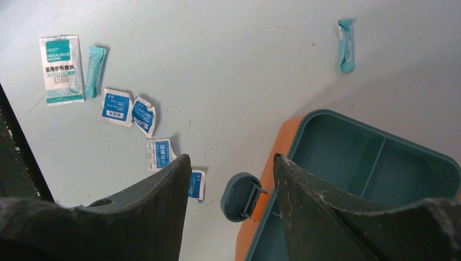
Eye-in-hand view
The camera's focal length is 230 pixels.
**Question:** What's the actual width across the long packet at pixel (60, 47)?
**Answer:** In reality, the long packet at pixel (60, 47) is 5.8 centimeters wide.

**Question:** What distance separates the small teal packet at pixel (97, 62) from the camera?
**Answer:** Seen from the camera, the small teal packet at pixel (97, 62) lies at a depth of 34.5 centimeters.

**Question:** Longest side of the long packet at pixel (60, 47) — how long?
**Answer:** A ruler laid along the long packet at pixel (60, 47) would read about 10.2 centimeters.

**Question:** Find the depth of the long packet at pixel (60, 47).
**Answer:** The image puts the long packet at pixel (60, 47) at a depth of 34.9 centimeters.

